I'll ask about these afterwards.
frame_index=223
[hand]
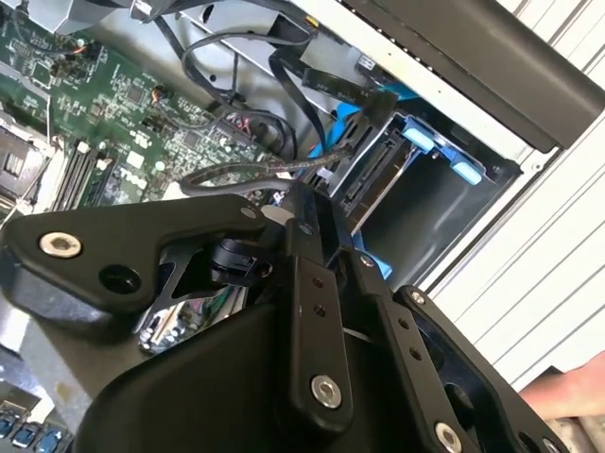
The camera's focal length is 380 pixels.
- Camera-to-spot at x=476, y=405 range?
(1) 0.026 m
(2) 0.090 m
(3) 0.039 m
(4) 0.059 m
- 2
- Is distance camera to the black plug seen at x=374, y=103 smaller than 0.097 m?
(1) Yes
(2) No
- 2
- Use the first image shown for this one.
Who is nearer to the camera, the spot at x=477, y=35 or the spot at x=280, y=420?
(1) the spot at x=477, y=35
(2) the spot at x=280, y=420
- 2
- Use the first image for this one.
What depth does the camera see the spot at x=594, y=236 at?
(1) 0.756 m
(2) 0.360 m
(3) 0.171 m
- 2
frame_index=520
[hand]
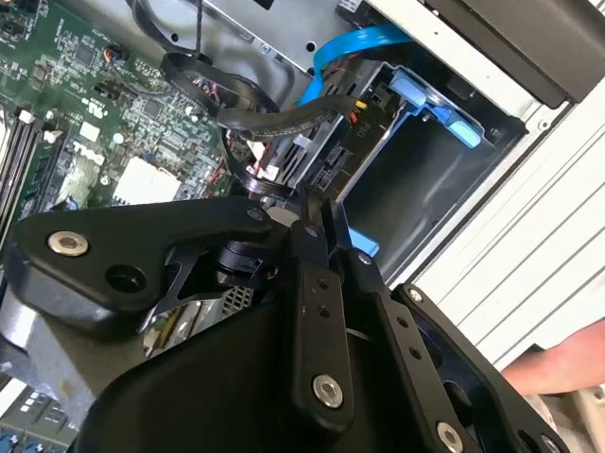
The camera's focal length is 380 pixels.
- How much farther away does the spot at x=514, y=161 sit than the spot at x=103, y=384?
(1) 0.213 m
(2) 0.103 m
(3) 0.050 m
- 2
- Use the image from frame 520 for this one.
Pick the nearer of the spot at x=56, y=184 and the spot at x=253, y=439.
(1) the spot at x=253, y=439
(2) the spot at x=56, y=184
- 1
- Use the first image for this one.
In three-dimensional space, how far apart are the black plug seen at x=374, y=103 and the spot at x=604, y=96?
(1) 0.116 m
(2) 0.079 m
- 1
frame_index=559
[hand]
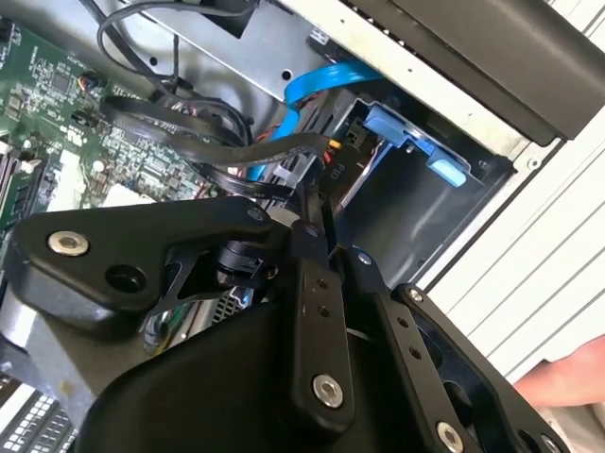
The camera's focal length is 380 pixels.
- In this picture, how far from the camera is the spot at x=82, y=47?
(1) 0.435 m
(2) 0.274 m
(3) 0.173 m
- 2
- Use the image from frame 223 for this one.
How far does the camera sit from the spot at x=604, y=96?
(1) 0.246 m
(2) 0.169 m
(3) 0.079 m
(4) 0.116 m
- 2
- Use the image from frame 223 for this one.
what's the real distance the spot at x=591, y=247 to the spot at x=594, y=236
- 0.013 m
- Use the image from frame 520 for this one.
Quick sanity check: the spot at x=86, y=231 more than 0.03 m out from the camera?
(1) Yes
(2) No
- 1
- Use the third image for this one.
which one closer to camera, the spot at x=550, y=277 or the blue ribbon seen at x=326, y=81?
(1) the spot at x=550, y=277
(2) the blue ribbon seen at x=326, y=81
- 2
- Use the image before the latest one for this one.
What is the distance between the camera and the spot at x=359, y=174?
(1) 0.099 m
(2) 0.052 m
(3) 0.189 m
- 3
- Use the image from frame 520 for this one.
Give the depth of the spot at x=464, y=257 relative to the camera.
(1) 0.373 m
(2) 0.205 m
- 1
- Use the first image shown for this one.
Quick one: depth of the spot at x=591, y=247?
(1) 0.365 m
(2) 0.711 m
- 1
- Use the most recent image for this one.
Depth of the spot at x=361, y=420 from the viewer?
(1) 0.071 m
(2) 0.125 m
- 1
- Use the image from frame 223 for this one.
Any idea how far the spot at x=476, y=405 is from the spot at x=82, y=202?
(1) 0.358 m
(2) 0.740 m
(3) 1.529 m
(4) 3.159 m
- 1
